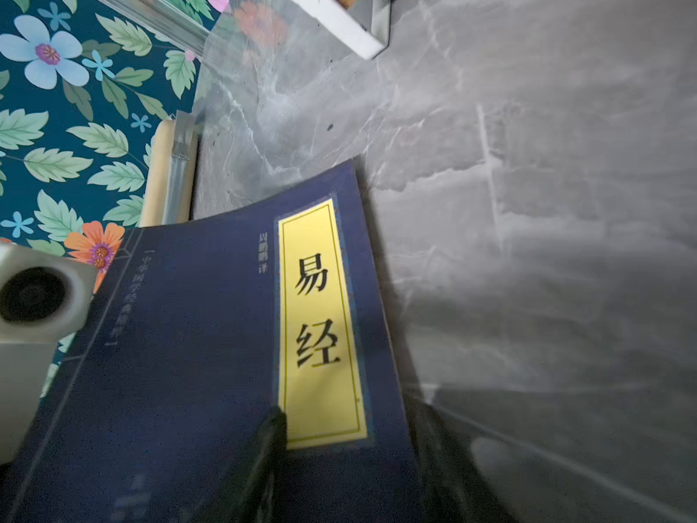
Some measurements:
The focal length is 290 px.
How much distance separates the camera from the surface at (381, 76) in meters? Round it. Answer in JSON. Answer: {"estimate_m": 0.13}
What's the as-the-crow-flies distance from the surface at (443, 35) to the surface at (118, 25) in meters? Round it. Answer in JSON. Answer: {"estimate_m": 0.60}
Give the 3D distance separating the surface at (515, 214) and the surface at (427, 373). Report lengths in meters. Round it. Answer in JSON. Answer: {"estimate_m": 0.05}
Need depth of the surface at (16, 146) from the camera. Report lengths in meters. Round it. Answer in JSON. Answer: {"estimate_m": 0.39}
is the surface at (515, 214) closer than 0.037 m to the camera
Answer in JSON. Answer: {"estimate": false}
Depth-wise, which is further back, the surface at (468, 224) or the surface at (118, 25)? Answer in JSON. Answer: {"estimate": "surface at (118, 25)"}
